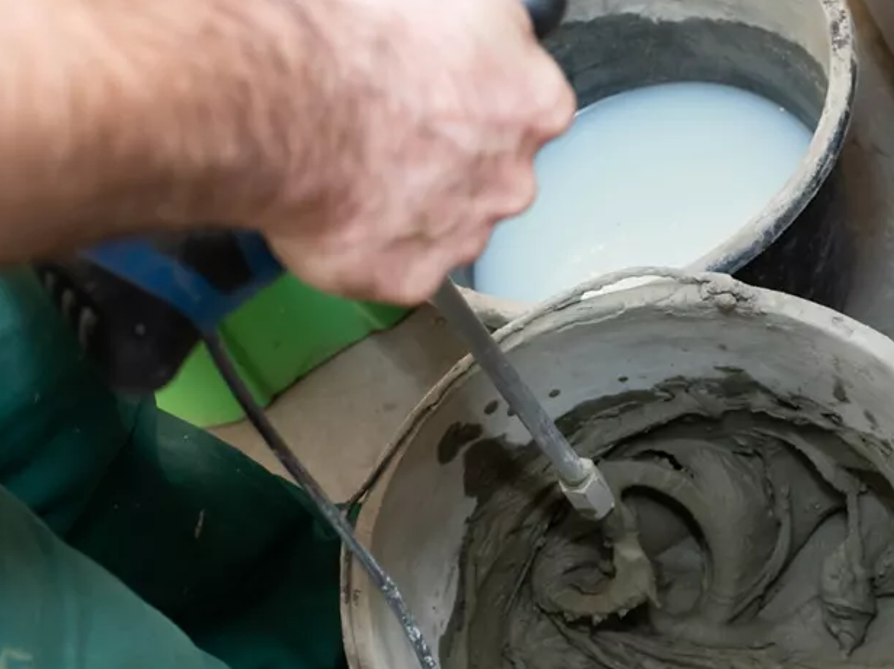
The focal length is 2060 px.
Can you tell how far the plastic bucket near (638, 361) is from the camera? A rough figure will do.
99 centimeters
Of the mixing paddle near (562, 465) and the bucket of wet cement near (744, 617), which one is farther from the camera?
the bucket of wet cement
